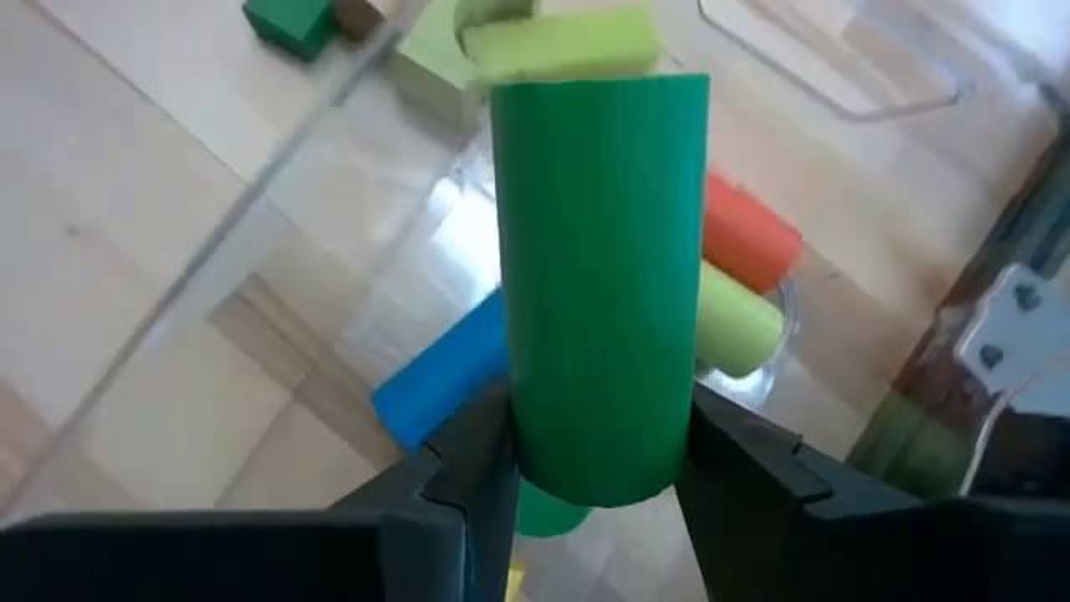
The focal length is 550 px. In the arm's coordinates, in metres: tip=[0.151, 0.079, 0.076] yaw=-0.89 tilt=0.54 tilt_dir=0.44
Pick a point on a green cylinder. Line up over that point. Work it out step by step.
Green cylinder: at (599, 141)
Where the gripper would land: (597, 396)
Error right in the image ≈ -0.011 m
Error up in the image ≈ 0.031 m
Image right, in the arm's axes = (cos(yaw), sin(yaw)) = (cos(-0.89), sin(-0.89)) = (0.629, -0.777)
Image up, in the arm's axes = (-sin(yaw), cos(yaw)) = (0.777, 0.629)
Move = error right * image right + error up * image up = -0.011 * (0.629, -0.777) + 0.031 * (0.777, 0.629) = (0.017, 0.028) m
New position = tip + move = (0.151, 0.079) + (0.017, 0.028) = (0.168, 0.107) m
Distance to move = sqrt(0.017^2 + 0.028^2) = 0.033 m
Lined up already (within 0.02 m)? 0.033 >= 0.02, so no
